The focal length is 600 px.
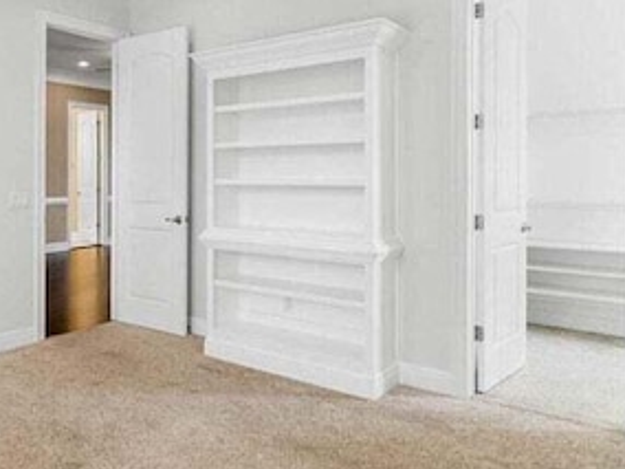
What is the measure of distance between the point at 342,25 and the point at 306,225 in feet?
4.34

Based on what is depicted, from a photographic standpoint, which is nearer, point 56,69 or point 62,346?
point 62,346

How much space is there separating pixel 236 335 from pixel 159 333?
820 millimetres

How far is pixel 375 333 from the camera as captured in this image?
360 centimetres

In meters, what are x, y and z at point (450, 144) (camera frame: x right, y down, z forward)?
(0.74, -0.53, 3.55)

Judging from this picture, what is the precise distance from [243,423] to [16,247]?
2.14m

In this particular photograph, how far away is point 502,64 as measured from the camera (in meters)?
3.84

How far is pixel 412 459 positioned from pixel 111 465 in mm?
1299

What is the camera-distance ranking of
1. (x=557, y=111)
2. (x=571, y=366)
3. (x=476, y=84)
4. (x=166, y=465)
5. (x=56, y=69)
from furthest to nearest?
(x=56, y=69) → (x=557, y=111) → (x=571, y=366) → (x=476, y=84) → (x=166, y=465)

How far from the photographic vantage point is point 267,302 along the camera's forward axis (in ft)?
14.0

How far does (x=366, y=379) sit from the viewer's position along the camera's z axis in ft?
11.7

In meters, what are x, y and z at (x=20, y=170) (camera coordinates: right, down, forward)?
(-2.10, -0.45, 3.97)

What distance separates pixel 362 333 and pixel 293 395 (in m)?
0.64

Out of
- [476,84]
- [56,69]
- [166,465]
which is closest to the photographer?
[166,465]

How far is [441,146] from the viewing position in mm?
3586

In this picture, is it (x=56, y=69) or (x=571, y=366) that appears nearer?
(x=571, y=366)

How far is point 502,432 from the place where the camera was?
322 centimetres

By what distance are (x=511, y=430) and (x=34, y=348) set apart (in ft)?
9.77

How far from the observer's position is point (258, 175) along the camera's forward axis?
4.27m

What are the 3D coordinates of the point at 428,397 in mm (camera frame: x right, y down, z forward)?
(591, 878, 3638)

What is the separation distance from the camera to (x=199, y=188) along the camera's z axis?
457 centimetres

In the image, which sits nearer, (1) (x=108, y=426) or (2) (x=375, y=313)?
(1) (x=108, y=426)

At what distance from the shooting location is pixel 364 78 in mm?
3705
